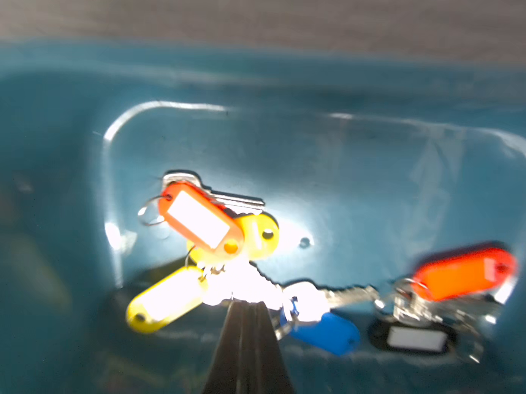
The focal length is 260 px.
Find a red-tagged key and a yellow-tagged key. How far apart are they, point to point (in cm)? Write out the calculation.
Red-tagged key: pixel (470, 273), depth ≈ 13.0 cm
Yellow-tagged key: pixel (174, 296), depth ≈ 14.3 cm
Difference in the image plane ≈ 15.7 cm
Depth difference = 14.3 − 13.0 = 1.3 cm
Straight-line distance = √(difference in the image plane² + depth difference²) = √(15.7² + 1.3²) = 15.8 cm
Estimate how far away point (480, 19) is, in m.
0.103
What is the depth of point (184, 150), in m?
0.128
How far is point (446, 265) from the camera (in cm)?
13.1
